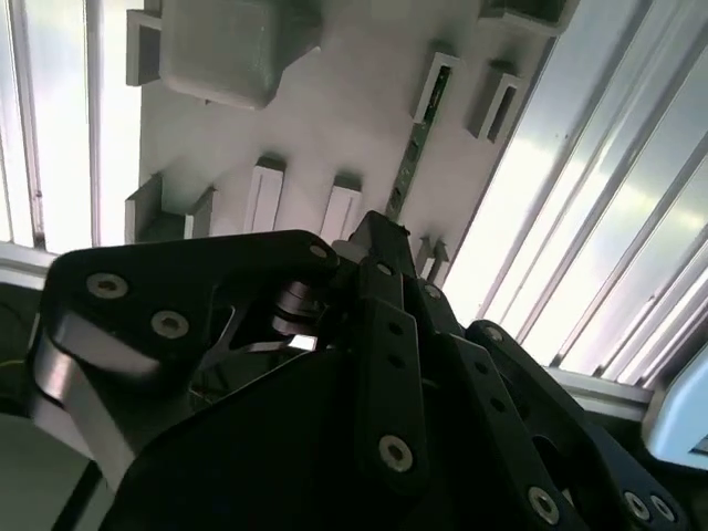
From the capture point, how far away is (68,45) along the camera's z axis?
24.0cm

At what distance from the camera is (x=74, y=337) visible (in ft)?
0.23

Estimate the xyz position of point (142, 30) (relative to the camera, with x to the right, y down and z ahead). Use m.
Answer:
(-0.096, -0.106, 0.199)

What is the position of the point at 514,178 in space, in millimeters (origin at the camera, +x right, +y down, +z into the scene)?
(102, -53, 275)

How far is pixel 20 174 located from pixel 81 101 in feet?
0.23

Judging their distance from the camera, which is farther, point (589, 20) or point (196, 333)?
point (589, 20)

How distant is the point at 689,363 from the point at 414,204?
0.797 ft

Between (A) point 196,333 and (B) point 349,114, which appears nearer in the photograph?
(A) point 196,333

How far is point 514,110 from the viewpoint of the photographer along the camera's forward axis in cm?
22.6

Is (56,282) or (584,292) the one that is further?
(584,292)

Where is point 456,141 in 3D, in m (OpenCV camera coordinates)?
(0.061, -0.071, 0.258)

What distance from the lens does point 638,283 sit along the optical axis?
313 millimetres

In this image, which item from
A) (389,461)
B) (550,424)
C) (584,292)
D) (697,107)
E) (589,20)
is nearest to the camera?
(389,461)

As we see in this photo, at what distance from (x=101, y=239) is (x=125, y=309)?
0.27m

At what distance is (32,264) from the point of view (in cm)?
31.4

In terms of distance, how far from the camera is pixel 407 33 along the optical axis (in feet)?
0.75

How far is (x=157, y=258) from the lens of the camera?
8.6cm

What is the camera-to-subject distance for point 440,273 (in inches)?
10.90

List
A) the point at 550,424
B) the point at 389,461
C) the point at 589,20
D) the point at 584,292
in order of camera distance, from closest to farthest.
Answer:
the point at 389,461, the point at 550,424, the point at 589,20, the point at 584,292

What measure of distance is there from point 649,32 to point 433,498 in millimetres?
273

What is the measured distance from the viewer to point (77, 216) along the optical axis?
0.960 feet

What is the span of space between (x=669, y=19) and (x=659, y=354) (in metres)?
0.25

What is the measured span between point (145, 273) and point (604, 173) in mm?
280
